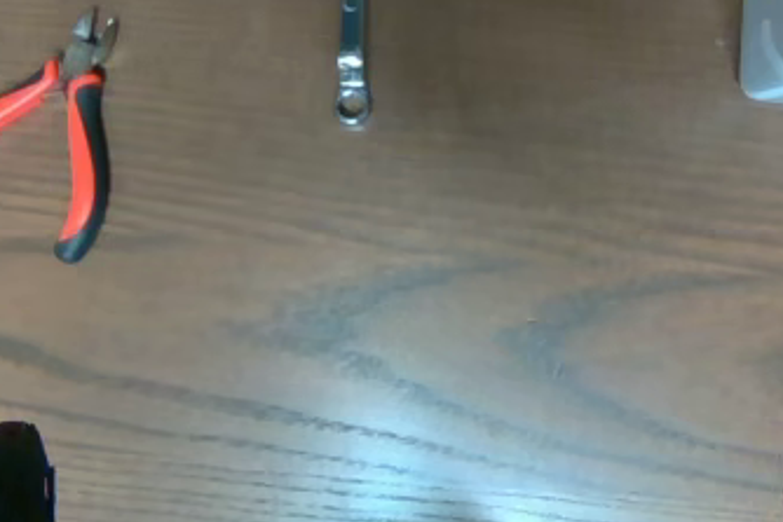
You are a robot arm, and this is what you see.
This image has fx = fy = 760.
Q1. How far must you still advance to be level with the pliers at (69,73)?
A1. 0.256 meters

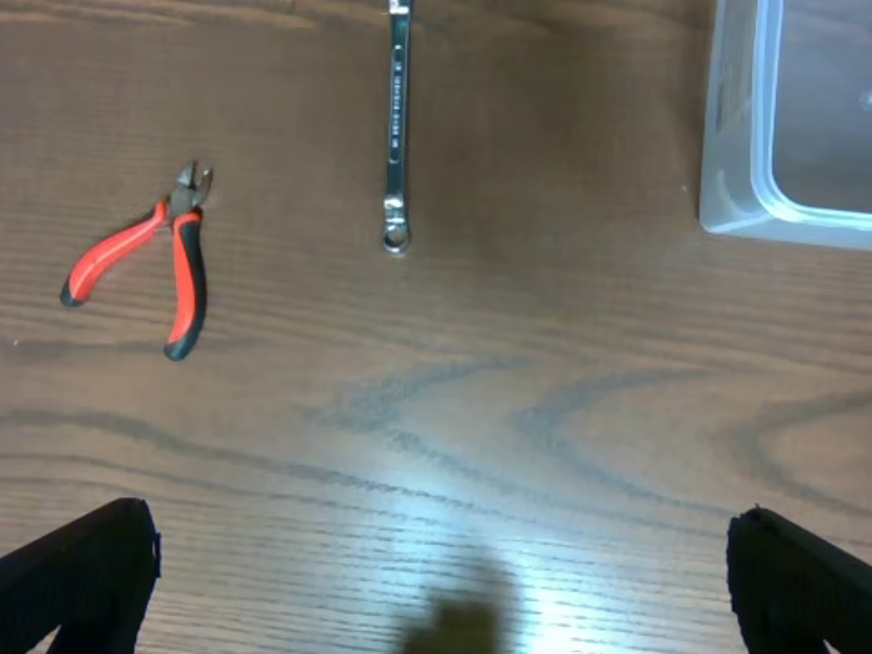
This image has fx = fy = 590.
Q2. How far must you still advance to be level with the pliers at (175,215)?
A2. 0.257 meters

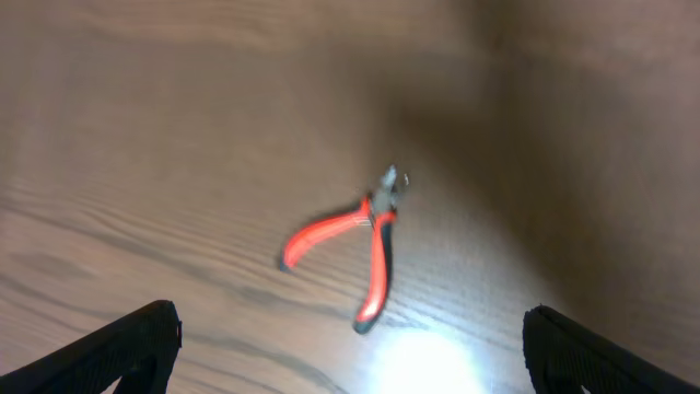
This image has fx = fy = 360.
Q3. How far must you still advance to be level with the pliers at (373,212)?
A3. 0.144 meters

